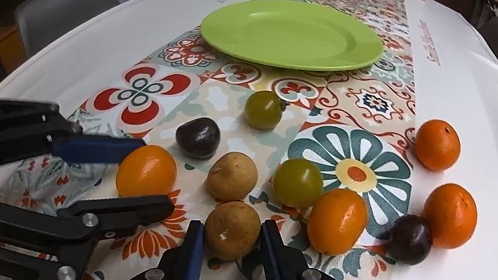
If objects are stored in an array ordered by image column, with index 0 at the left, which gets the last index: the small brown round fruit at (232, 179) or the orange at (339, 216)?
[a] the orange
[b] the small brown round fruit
[a]
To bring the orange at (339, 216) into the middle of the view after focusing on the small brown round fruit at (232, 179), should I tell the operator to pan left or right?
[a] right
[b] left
[a]
